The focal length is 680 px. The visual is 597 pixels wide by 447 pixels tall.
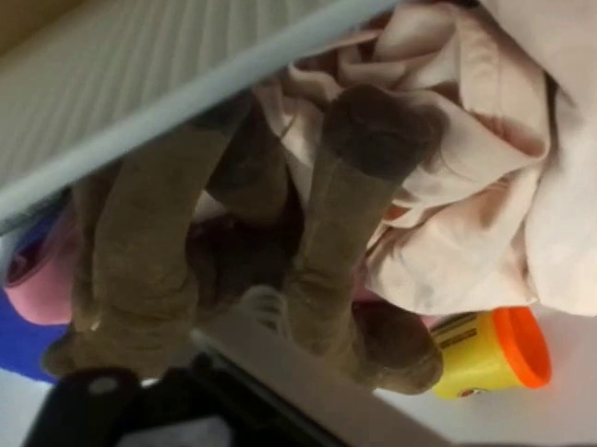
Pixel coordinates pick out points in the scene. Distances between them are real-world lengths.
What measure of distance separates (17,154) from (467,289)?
18.6 cm

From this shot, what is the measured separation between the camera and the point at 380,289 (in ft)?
0.937

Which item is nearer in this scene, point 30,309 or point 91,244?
point 91,244

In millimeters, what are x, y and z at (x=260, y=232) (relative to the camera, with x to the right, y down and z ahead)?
(-13, 3, 239)

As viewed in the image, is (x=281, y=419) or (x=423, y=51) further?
(x=423, y=51)

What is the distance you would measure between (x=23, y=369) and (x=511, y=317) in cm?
24.6

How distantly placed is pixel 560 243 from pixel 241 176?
123 millimetres

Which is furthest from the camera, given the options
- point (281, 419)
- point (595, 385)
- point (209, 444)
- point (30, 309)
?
point (595, 385)

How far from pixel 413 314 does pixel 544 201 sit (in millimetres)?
104

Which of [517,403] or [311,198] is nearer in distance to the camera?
[311,198]

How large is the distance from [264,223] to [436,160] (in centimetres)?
6.6

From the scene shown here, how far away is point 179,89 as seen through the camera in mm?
114

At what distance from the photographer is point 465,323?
0.345 m

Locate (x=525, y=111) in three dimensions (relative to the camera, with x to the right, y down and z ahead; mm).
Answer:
(68, -34, 196)

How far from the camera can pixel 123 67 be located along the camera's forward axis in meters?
0.146

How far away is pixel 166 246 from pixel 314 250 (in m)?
0.048

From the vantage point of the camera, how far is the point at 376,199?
206 millimetres

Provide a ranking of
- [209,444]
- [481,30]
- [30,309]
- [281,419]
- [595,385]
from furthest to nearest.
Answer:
1. [595,385]
2. [30,309]
3. [481,30]
4. [209,444]
5. [281,419]

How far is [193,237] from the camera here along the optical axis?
0.772 feet

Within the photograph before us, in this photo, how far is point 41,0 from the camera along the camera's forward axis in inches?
10.33

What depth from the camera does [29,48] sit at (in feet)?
0.817

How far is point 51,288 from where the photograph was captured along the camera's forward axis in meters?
0.264

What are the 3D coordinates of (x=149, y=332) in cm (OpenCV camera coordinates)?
(-4.4, 3.3, 20.7)
